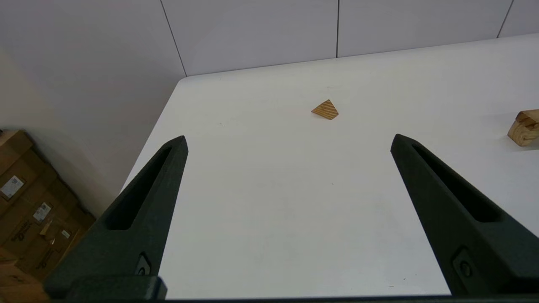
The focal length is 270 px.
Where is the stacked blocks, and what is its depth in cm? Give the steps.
Pixel: (523, 127)
Edge pixels: (523, 110), (523, 146)
Apparent span = 146 − 110 = 36 px
True span ≈ 5.1 cm
Distance from the camera = focal length × true span ÷ apparent span = 270 × 5.1 ÷ 36 = 38.2 cm
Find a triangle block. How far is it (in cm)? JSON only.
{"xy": [325, 110], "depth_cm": 52.0}
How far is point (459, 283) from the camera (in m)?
0.079
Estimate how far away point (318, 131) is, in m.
0.477
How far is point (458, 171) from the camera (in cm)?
36.9
